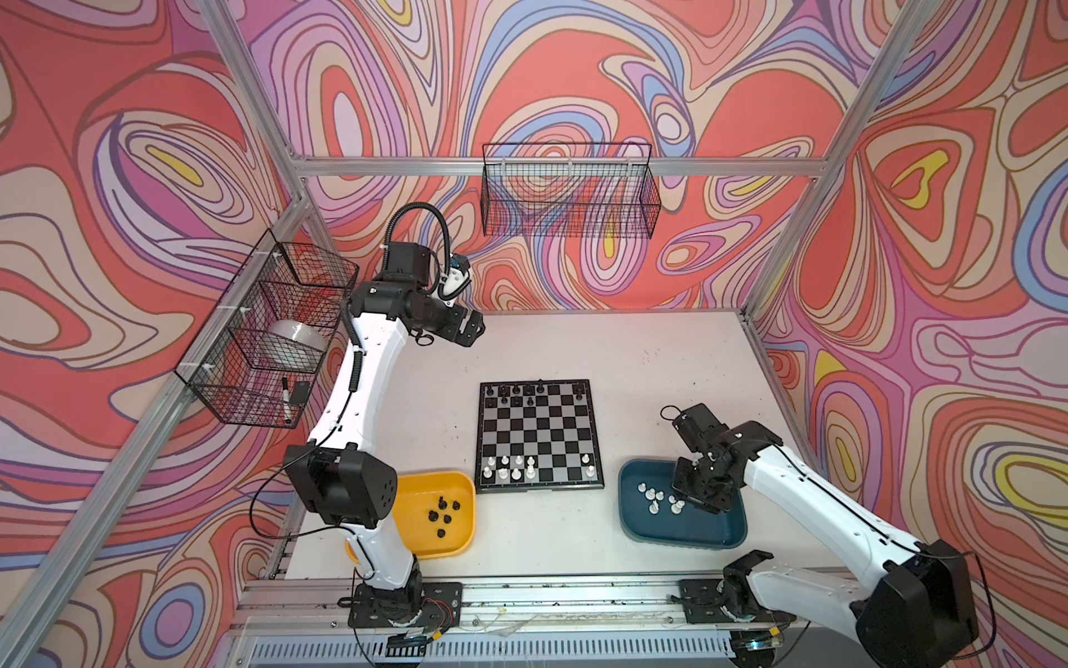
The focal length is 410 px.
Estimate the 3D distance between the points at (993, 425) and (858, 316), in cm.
31.8
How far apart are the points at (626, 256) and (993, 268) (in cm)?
70.2
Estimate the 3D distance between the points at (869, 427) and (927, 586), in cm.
47.4
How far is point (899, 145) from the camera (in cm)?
75.9
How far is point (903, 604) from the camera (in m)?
0.39
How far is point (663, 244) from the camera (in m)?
1.12
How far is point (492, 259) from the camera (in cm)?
113.4
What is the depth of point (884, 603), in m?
0.41
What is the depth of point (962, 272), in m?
0.64
